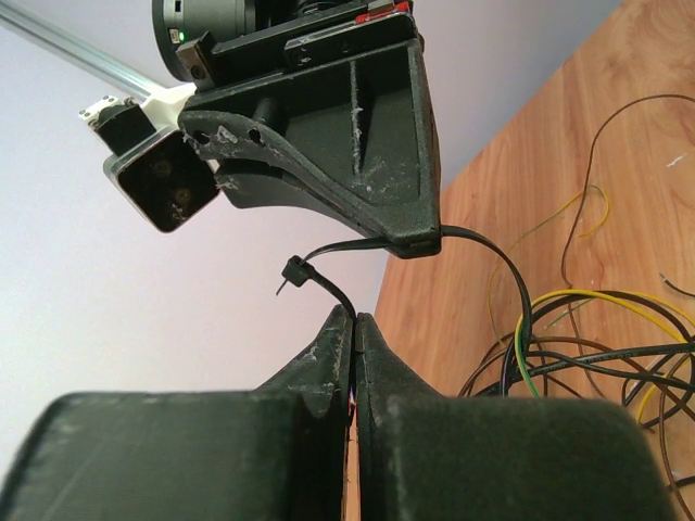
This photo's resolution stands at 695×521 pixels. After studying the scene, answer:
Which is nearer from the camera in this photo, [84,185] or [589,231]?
[589,231]

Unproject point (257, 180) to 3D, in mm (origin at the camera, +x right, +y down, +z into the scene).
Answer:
(-42, -36, 183)

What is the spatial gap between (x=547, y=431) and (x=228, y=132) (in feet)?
0.528

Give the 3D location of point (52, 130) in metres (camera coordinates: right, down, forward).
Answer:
(-0.514, -0.228, 0.714)

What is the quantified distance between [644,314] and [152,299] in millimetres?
621

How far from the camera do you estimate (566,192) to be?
16.16 inches

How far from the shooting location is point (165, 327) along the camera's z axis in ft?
2.072

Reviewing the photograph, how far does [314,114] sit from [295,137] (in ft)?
0.045

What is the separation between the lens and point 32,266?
1.957 feet

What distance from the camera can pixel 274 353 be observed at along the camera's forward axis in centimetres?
68.2

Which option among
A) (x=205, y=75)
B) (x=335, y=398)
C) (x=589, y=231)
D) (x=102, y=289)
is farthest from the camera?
(x=102, y=289)

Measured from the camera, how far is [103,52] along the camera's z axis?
80.6 cm

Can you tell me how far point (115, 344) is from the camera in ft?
1.938

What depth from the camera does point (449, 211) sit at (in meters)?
0.674

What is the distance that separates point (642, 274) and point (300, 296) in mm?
555

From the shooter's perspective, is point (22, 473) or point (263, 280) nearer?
point (22, 473)

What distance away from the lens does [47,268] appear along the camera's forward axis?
604 mm
